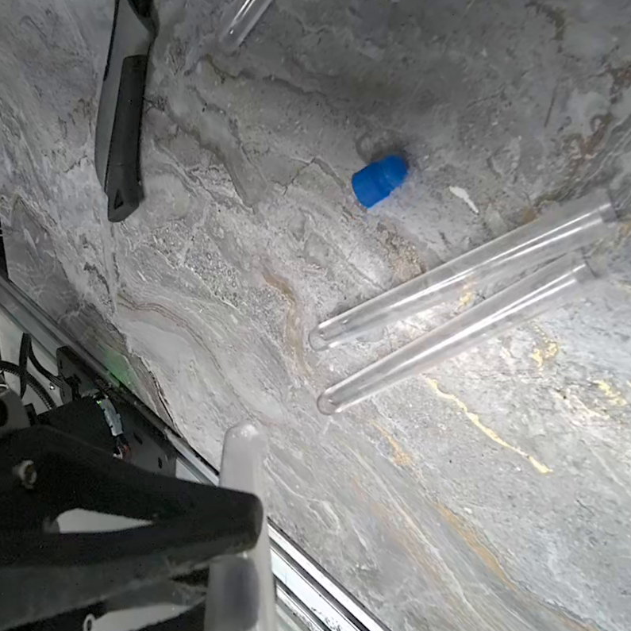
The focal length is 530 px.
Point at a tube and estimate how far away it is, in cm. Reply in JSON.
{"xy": [572, 225], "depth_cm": 19.2}
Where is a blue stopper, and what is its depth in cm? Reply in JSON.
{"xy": [376, 182], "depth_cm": 23.1}
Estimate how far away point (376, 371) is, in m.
0.273
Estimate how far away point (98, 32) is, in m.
0.358
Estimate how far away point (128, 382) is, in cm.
47.7
